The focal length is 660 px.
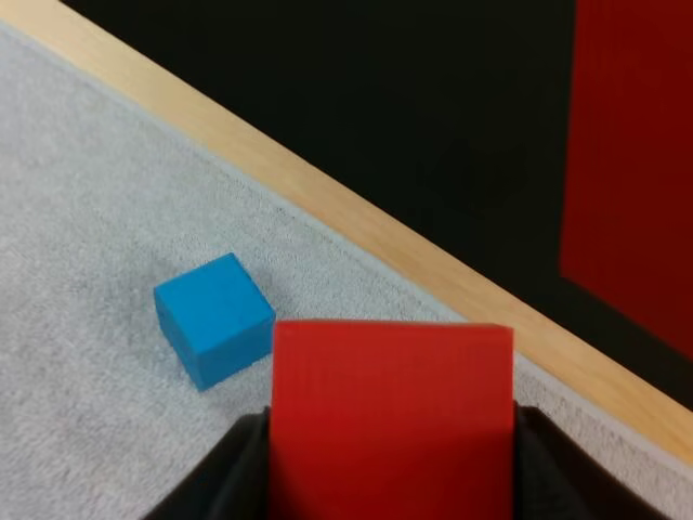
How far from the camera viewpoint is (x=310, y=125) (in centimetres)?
43.8

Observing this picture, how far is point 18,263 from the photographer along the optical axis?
1.088 ft

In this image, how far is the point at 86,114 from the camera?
0.389 m

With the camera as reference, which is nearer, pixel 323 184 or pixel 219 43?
pixel 323 184

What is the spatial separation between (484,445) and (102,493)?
0.747 ft

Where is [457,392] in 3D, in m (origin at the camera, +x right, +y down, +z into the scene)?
(0.016, 0.019, 0.104)

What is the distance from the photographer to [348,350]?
10.5cm

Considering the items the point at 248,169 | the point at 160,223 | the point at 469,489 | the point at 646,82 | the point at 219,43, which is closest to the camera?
the point at 469,489

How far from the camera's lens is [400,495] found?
0.102 meters

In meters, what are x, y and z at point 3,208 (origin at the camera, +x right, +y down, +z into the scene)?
(-0.183, -0.032, 0.347)

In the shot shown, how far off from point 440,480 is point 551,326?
27.8 cm

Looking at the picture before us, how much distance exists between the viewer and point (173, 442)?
296 mm

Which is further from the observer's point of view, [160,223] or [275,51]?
[275,51]

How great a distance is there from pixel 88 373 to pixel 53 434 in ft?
0.101

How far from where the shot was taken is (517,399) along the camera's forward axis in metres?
0.336

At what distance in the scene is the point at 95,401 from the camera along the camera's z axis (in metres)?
0.301

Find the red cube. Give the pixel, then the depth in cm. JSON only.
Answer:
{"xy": [391, 417], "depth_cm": 10.4}

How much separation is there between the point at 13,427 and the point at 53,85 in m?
0.212
